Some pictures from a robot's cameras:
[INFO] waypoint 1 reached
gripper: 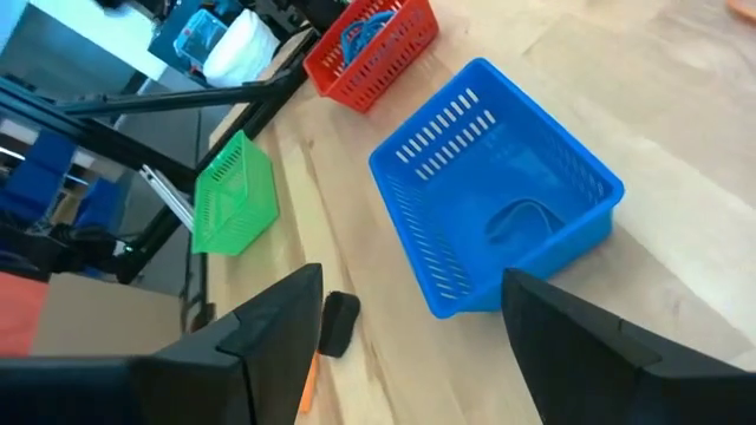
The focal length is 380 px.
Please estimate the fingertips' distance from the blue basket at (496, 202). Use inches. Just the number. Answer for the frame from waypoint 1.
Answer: 7.3
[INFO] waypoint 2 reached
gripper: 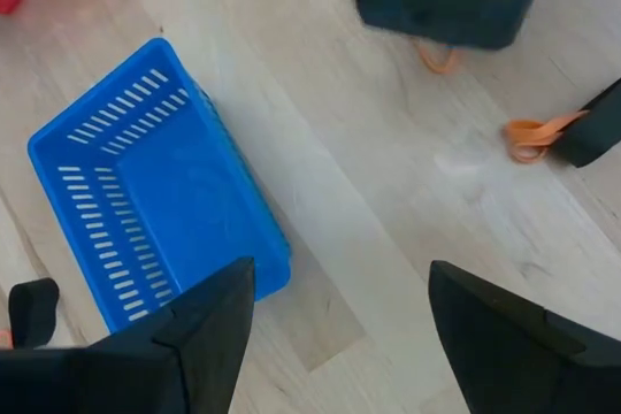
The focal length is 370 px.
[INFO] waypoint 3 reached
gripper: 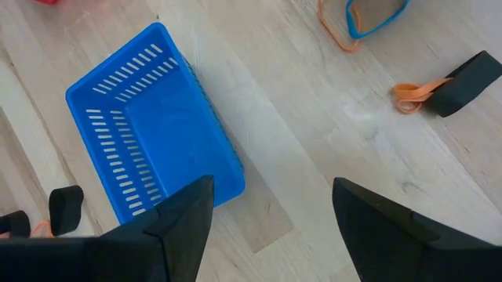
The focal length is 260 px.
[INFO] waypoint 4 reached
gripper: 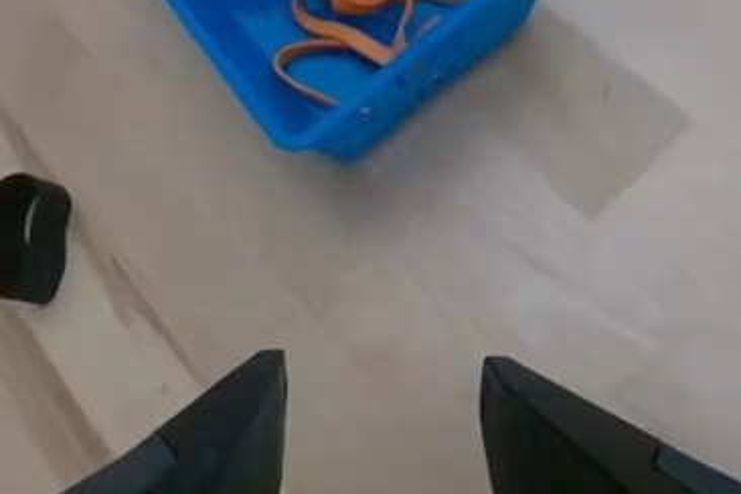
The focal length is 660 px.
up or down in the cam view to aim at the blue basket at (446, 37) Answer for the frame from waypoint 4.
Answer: up
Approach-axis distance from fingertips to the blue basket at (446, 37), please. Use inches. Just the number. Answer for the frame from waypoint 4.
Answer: 4.1
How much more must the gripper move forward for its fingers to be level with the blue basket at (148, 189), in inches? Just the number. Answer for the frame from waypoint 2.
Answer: 6.3
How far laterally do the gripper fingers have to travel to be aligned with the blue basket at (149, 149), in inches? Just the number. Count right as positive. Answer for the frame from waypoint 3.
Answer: -4.7
